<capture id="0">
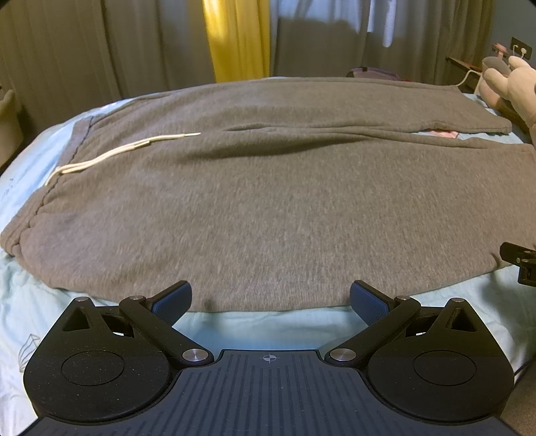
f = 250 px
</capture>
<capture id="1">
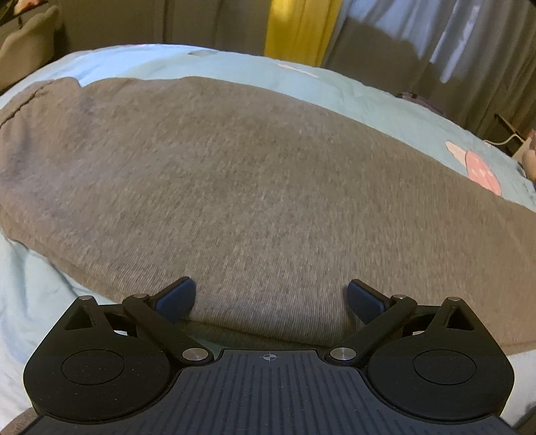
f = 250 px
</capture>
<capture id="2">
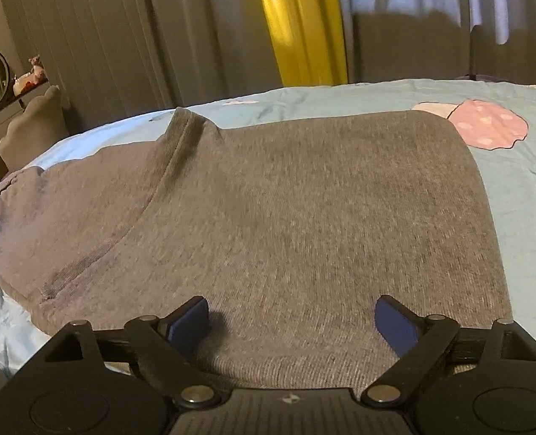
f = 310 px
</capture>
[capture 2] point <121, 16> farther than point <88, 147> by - 528 mm
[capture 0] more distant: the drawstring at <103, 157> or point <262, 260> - The drawstring at <103, 157>
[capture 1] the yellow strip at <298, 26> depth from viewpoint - 838 mm
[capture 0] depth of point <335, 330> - 163 mm
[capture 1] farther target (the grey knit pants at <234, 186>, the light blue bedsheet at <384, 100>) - The light blue bedsheet
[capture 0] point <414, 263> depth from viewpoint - 186 mm
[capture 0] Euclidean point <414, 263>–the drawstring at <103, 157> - 389 mm
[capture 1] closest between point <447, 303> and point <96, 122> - Point <447, 303>
